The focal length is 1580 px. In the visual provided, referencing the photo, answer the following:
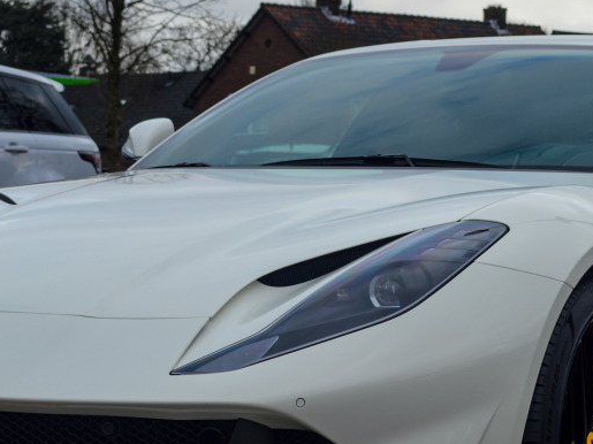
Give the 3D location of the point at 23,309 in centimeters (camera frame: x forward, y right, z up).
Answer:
(319, -55, -18)

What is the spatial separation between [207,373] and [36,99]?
9.69 m

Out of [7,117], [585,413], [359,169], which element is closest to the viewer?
[585,413]

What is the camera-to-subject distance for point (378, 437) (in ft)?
9.78

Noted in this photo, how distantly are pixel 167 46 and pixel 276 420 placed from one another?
43182 mm

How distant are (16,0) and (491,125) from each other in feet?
218

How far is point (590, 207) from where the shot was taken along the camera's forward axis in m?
3.51

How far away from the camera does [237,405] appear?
9.45ft

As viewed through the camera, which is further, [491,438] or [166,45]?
[166,45]

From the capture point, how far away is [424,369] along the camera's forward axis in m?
3.01

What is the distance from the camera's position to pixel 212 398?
2.88 m

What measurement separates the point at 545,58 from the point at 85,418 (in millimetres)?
2180

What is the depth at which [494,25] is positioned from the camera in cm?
7691

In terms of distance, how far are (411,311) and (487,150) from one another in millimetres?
1234

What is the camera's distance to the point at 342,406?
293cm

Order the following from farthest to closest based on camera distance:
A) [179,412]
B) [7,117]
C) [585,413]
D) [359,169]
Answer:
[7,117] > [359,169] > [585,413] > [179,412]

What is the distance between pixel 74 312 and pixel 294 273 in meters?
0.45

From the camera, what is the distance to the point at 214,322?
3.04m

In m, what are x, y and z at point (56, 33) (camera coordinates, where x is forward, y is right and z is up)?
(68.47, -10.37, 8.15)

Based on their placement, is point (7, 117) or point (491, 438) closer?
point (491, 438)

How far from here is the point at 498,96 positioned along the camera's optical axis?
14.5 ft

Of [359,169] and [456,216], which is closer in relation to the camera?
[456,216]

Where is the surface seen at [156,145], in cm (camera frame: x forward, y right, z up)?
(504, -45, 24)
